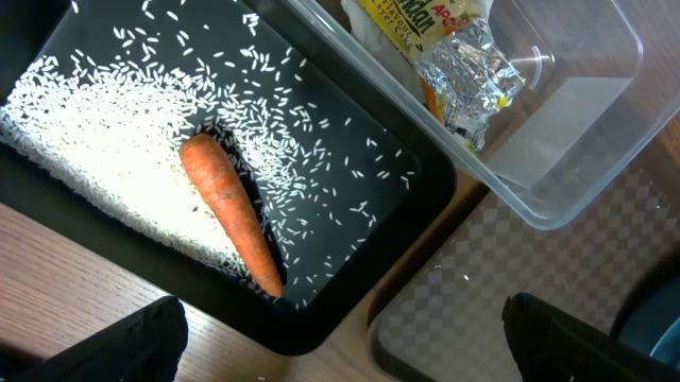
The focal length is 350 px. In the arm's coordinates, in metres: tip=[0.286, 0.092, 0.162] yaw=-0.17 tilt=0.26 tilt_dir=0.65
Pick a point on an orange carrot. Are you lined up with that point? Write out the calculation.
Orange carrot: pixel (214, 176)
Where the gripper would land: (300, 176)
Offset right in the image: about -0.057 m
Offset up in the image: about 0.007 m
Image right, in the arm's axes = (cos(yaw), sin(yaw)) = (cos(-0.17), sin(-0.17)) = (0.986, -0.169)
Image up, in the arm's axes = (-sin(yaw), cos(yaw)) = (0.169, 0.986)
Move = offset right * image right + offset up * image up = -0.057 * (0.986, -0.169) + 0.007 * (0.169, 0.986) = (-0.055, 0.017) m
New position = tip + move = (0.286, 0.092) + (-0.055, 0.017) = (0.231, 0.109) m
Distance to move = sqrt((-0.055)^2 + 0.017^2) = 0.058 m
Lined up (within 0.02 m)? 0.058 >= 0.02, so no
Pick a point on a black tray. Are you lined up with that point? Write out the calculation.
Black tray: pixel (291, 330)
Where the gripper would land: (300, 176)
Offset right in the image: about -0.011 m
Offset up in the image: about -0.128 m
Image right, in the arm's axes = (cos(yaw), sin(yaw)) = (cos(-0.17), sin(-0.17)) = (0.986, -0.169)
Image up, in the arm's axes = (-sin(yaw), cos(yaw)) = (0.169, 0.986)
Move = offset right * image right + offset up * image up = -0.011 * (0.986, -0.169) + (-0.128) * (0.169, 0.986) = (-0.032, -0.124) m
New position = tip + move = (0.286, 0.092) + (-0.032, -0.124) = (0.254, -0.032) m
Distance to move = sqrt((-0.032)^2 + (-0.124)^2) = 0.128 m
Lined up (within 0.02 m)? 0.128 >= 0.02, so no
